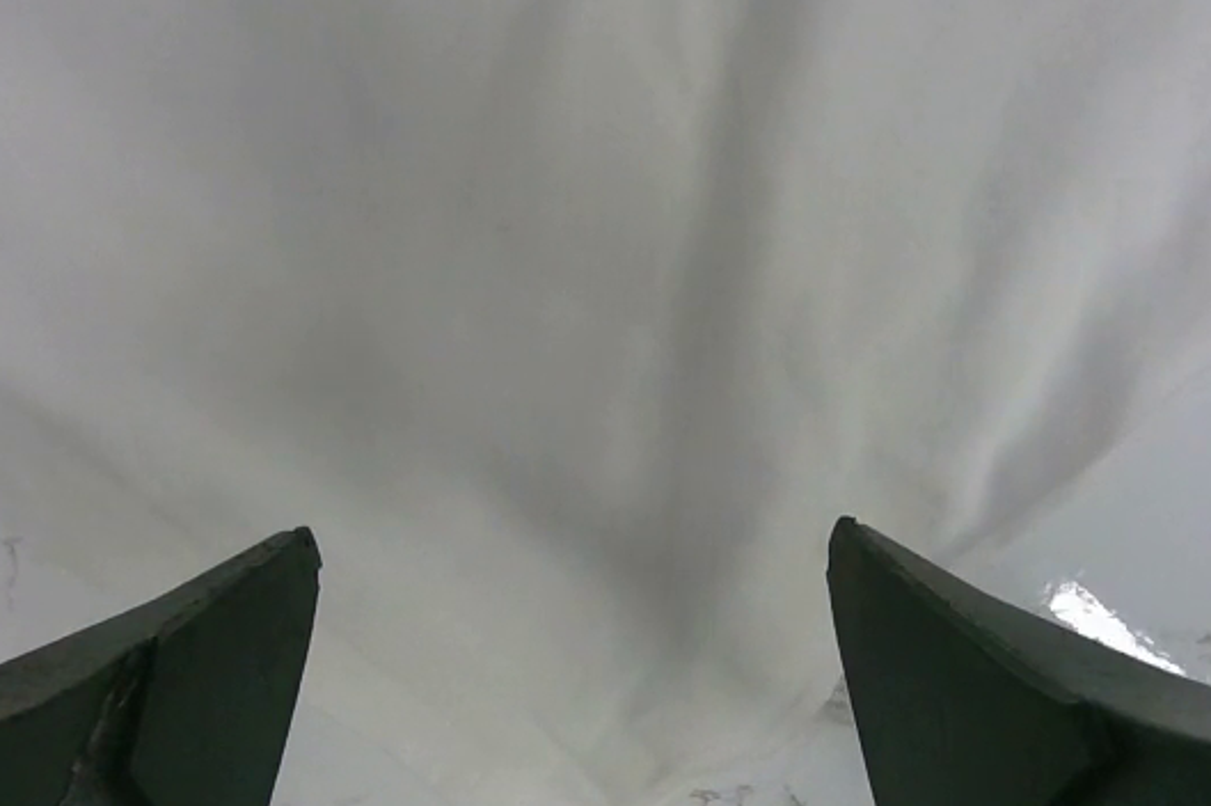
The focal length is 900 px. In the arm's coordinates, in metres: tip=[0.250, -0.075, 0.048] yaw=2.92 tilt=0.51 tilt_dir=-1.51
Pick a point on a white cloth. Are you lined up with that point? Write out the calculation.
White cloth: at (557, 246)
Where the gripper would land: (600, 458)
Offset right in the image: about -0.009 m
Offset up in the image: about 0.043 m
Image right, in the arm's axes = (cos(yaw), sin(yaw)) = (cos(2.92), sin(2.92)) = (-0.976, 0.220)
Image up, in the arm's axes = (-sin(yaw), cos(yaw)) = (-0.220, -0.976)
Move = offset right * image right + offset up * image up = -0.009 * (-0.976, 0.220) + 0.043 * (-0.220, -0.976) = (-0.001, -0.044) m
Goal = tip + move = (0.250, -0.075) + (-0.001, -0.044) = (0.249, -0.119) m
Length of the move = sqrt((-0.001)^2 + (-0.044)^2) = 0.044 m
Lined up (within 0.02 m)? 0.044 >= 0.02, so no
